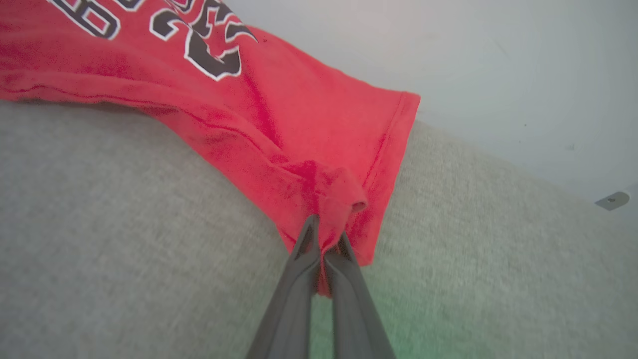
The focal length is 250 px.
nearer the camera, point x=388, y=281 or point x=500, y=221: Point x=388, y=281.
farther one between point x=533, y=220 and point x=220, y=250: Point x=533, y=220.
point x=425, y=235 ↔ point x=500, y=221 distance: 7.1 cm.
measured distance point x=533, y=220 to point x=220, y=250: 23.0 cm.
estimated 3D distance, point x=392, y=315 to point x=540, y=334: 9.3 cm.
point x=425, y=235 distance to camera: 15.5 cm.
